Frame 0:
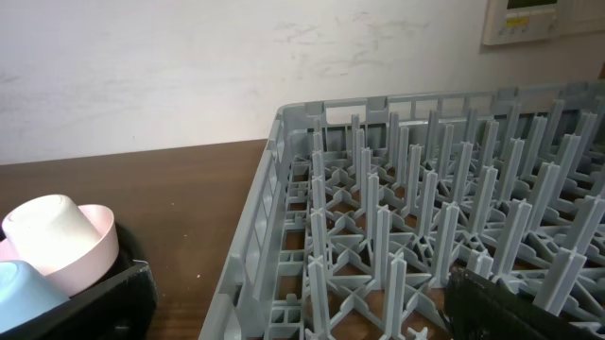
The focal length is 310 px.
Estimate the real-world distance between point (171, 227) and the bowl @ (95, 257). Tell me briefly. Close to 107 mm.
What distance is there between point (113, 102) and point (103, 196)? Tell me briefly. Looks like 203 mm.
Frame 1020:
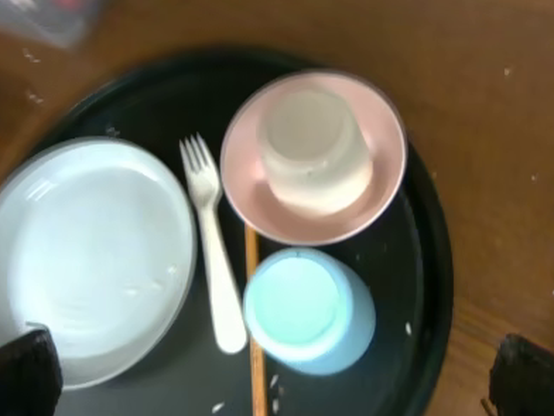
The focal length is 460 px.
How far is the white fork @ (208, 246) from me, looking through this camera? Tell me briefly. Somewhere near 342 mm.
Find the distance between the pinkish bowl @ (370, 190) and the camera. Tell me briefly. About 294 mm.
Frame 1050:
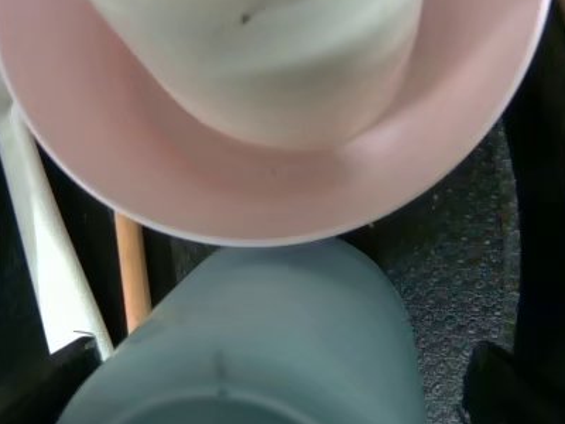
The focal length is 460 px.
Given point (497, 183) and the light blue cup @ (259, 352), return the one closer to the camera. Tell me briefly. It looks like the light blue cup @ (259, 352) is nearer.
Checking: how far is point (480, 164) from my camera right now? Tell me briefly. About 136 mm.
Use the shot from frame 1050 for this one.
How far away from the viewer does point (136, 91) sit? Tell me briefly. Looks like 120 mm.
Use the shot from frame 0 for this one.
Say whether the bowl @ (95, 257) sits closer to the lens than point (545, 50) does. Yep.
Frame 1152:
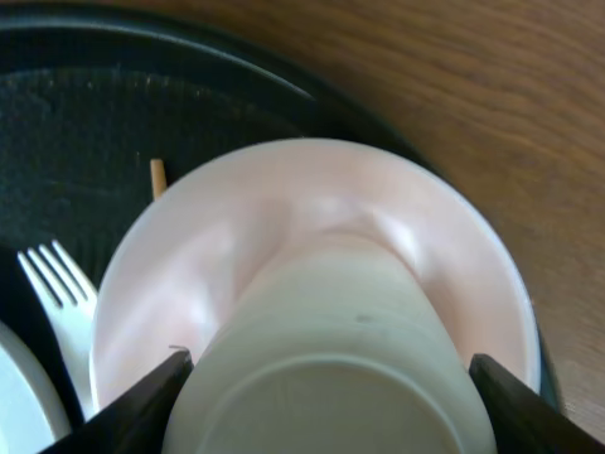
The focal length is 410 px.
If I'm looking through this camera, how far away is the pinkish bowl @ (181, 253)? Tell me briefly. Around 112 mm.
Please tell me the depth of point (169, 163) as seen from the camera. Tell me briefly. About 162 mm from the camera.
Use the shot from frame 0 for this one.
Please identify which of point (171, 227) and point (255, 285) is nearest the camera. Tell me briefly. Point (255, 285), I think.
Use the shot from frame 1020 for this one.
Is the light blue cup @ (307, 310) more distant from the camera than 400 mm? Nope.
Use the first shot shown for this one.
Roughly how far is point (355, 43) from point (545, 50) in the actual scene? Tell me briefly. Estimated: 341 mm.
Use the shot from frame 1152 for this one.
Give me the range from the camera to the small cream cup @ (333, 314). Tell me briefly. 72 mm from the camera.
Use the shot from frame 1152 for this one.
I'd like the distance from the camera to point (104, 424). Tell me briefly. Approximately 64 mm.
